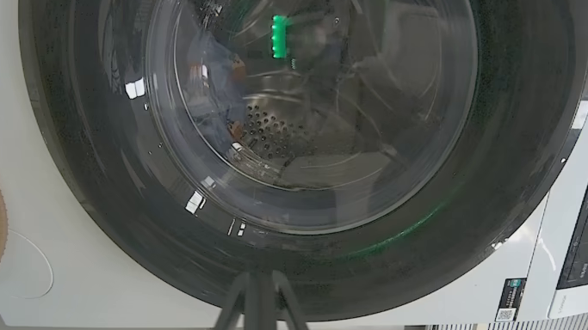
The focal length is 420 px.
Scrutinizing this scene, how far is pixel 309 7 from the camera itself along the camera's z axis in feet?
1.217

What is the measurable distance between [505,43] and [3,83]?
0.427 meters

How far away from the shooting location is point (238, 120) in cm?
41.0

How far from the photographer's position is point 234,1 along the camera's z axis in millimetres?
369

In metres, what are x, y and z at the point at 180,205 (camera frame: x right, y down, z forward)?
(-0.108, 0.039, 0.388)

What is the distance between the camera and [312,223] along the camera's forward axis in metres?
0.410

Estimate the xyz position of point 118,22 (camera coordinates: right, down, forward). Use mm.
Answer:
(-136, -109, 326)

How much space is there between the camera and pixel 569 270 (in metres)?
0.439

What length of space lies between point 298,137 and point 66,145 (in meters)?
0.209

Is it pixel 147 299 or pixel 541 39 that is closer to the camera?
pixel 541 39

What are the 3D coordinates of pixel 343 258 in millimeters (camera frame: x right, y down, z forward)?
(47, 91, 397)

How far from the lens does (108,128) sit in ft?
1.152

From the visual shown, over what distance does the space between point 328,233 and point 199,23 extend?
0.224m

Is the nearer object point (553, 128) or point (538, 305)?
point (553, 128)

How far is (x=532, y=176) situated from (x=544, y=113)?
5.2 cm

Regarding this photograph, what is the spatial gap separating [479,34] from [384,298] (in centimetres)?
24.5

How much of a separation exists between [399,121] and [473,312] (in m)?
0.237

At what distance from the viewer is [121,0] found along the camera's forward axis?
12.58 inches

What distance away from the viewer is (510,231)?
1.211 feet

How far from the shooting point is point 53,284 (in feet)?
1.536
